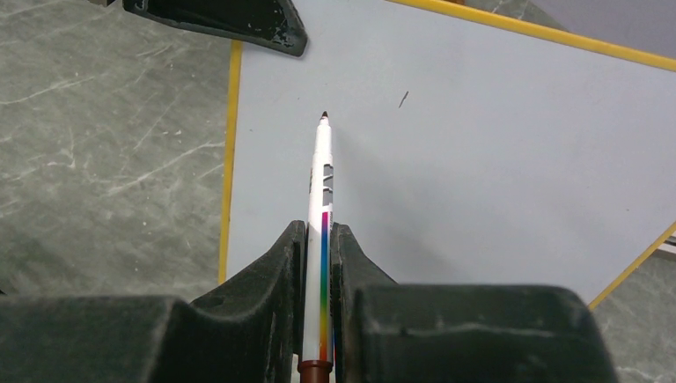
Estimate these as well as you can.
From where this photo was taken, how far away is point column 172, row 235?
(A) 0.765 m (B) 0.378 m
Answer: B
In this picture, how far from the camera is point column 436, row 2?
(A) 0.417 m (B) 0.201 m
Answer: B
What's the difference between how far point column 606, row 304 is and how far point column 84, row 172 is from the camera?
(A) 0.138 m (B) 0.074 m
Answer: B
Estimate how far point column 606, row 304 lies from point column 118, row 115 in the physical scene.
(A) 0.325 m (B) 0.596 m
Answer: B
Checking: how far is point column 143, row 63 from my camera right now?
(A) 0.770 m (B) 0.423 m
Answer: B
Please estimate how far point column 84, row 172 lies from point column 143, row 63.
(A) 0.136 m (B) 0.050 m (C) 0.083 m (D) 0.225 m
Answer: A
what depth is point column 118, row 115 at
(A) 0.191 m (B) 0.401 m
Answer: B
